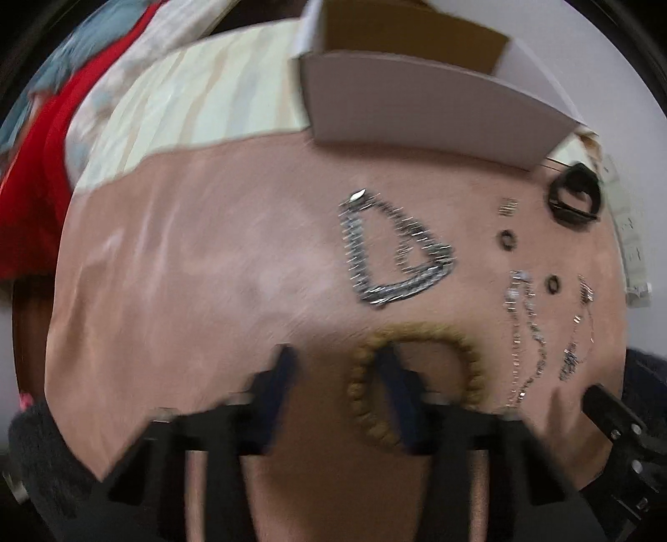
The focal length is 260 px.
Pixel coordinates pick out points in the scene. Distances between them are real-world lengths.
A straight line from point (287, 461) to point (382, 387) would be 0.066 m long.
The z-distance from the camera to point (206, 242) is 0.132 m.
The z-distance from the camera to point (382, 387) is 0.119 m.
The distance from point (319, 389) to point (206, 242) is 0.102 m.
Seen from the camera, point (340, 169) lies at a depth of 0.140 m.
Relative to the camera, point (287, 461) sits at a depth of 0.111 m.
